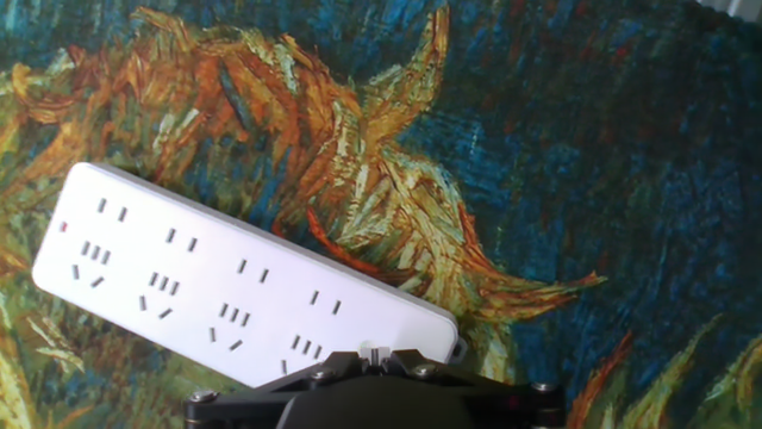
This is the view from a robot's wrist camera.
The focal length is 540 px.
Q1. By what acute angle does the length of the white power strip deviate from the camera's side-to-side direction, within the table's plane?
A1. 22 degrees

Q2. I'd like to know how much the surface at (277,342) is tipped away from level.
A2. 3 degrees

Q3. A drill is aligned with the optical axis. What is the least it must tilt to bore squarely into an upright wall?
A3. 84 degrees

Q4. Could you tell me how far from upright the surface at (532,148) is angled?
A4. 90 degrees

